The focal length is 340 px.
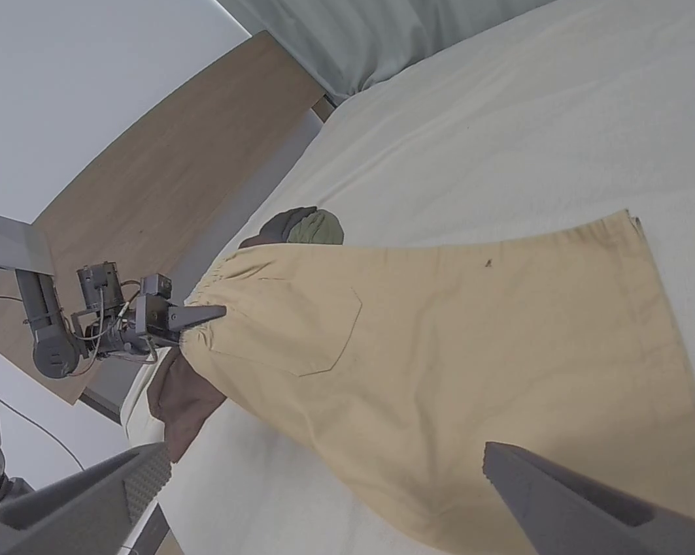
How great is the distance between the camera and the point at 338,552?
0.745 feet

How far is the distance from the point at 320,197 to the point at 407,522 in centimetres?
67.0

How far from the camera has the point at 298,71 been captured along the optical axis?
4.293 feet

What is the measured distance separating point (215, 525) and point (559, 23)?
1126mm

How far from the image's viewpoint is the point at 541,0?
78.4 centimetres

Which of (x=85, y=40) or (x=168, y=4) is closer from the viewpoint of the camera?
(x=85, y=40)

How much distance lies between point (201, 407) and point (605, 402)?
1.690 feet

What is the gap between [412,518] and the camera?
0.657 feet

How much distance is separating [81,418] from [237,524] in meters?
0.765

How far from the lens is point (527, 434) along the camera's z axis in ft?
0.649

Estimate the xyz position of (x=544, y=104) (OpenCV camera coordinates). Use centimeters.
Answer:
(30.0, -25.9, 44.0)

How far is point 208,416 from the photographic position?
475 mm

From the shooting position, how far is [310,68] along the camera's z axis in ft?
4.246

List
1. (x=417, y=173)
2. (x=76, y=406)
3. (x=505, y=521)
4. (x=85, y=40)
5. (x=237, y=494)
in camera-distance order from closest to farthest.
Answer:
(x=505, y=521)
(x=237, y=494)
(x=417, y=173)
(x=76, y=406)
(x=85, y=40)

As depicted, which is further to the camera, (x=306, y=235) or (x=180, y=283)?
(x=180, y=283)

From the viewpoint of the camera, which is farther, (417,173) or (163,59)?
(163,59)

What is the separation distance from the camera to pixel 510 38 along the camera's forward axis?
720 mm

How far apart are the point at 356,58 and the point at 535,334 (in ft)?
4.387

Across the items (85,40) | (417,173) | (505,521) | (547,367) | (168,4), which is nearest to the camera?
(505,521)

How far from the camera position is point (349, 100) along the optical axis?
4.388 feet

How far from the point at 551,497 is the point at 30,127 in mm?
1303

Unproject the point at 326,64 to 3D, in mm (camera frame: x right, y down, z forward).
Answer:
(-78, -899, 1289)

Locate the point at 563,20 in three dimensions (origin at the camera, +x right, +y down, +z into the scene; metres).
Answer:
(0.520, -0.601, 0.602)
